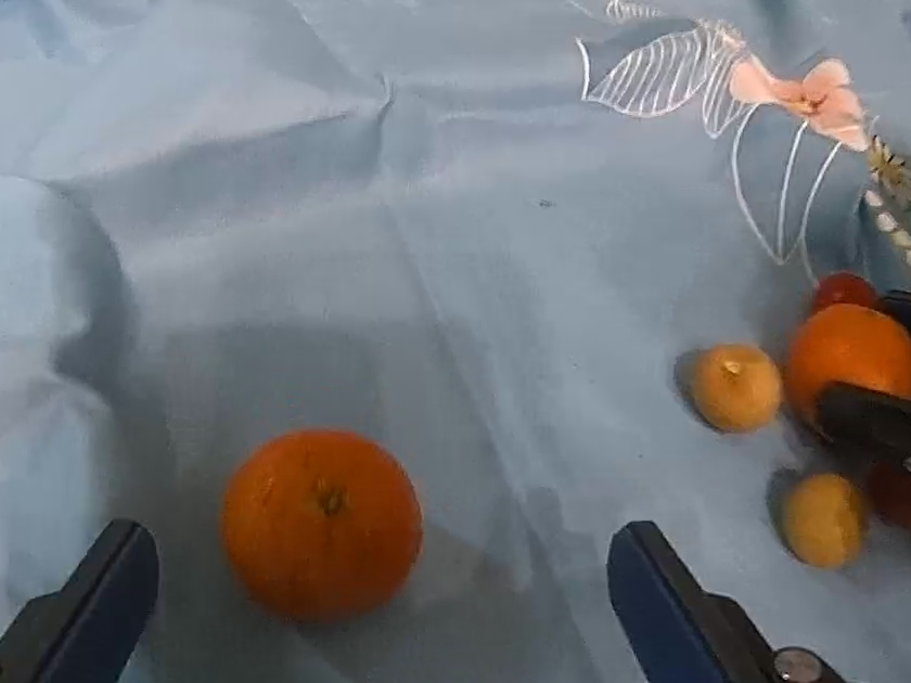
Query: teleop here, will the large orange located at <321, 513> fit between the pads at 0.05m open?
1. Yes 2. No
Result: 1.
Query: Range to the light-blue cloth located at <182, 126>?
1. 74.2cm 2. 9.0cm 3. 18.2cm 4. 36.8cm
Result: 3.
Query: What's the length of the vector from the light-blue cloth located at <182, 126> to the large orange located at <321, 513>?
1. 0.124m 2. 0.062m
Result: 1.
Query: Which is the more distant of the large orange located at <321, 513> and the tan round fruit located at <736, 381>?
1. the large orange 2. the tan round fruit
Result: 2.
